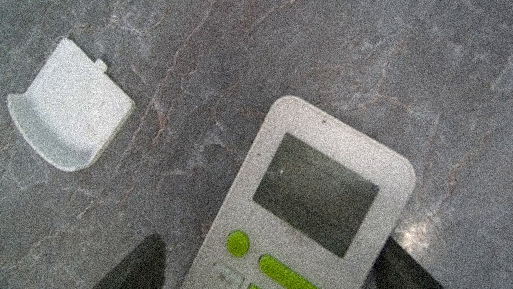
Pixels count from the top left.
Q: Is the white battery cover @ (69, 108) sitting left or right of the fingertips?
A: left
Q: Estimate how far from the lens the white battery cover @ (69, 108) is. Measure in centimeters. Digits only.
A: 11.8
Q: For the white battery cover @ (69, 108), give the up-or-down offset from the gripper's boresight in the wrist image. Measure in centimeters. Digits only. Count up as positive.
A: 3.5
